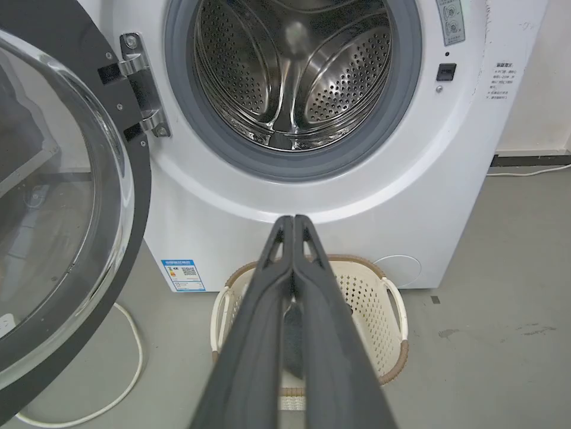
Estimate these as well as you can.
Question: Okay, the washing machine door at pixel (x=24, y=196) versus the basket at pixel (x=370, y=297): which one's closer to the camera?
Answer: the washing machine door

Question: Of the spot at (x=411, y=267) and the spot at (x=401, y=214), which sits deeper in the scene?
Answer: the spot at (x=411, y=267)

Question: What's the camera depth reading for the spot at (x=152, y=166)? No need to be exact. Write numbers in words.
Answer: forty-seven centimetres

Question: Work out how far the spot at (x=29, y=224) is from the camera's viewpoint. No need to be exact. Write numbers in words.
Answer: thirty-one centimetres

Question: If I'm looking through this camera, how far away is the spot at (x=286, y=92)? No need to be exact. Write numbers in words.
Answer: forty-seven centimetres

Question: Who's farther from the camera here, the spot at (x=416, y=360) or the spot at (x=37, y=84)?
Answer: the spot at (x=416, y=360)

